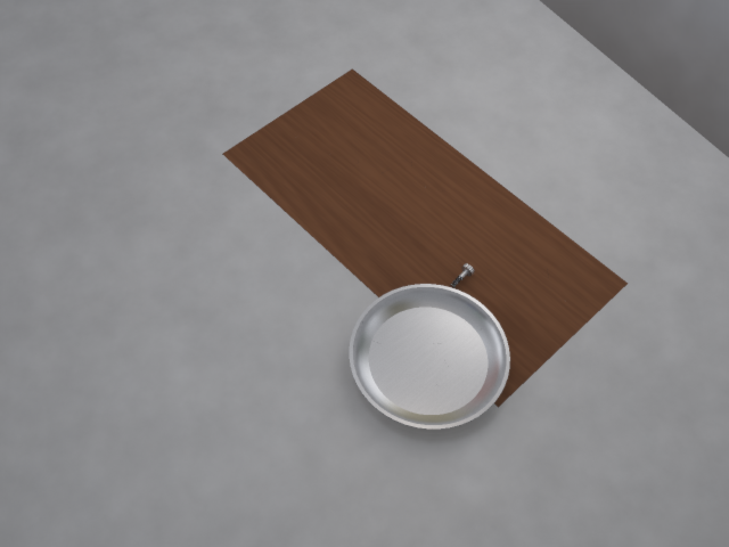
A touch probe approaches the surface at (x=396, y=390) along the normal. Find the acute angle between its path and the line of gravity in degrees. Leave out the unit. 0
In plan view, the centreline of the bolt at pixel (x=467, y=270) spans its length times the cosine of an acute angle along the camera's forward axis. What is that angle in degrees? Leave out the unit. 40
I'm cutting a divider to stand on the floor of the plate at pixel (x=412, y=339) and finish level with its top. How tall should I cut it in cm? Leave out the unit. 1.4
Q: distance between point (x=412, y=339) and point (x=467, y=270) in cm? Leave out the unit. 10.2
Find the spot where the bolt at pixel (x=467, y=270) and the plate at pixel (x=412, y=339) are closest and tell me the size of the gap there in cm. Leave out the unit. 1.0
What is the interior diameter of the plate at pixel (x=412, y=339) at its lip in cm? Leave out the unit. 15.5
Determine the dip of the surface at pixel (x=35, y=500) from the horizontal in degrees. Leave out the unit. 0
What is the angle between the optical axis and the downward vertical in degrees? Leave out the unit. 32
